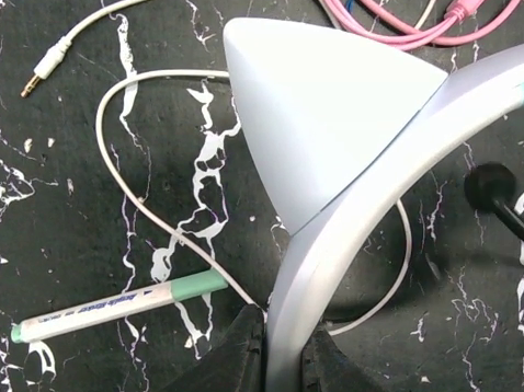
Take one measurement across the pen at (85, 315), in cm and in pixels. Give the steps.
True size ≈ 12.2 cm
Edge pixels: (10, 336), (223, 278)
Apparent size = √((223 − 10)² + (336 − 278)²) = 221 px
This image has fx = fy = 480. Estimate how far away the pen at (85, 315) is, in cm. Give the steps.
Distance = focal length × true size ÷ apparent size = 480 × 12.2 ÷ 221 = 26.5 cm
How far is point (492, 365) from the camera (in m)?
0.307
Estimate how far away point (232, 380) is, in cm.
8.8
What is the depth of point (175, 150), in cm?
25.2
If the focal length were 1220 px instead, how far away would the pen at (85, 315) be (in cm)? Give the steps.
Distance = focal length × true size ÷ apparent size = 1220 × 12.2 ÷ 221 = 67.3 cm
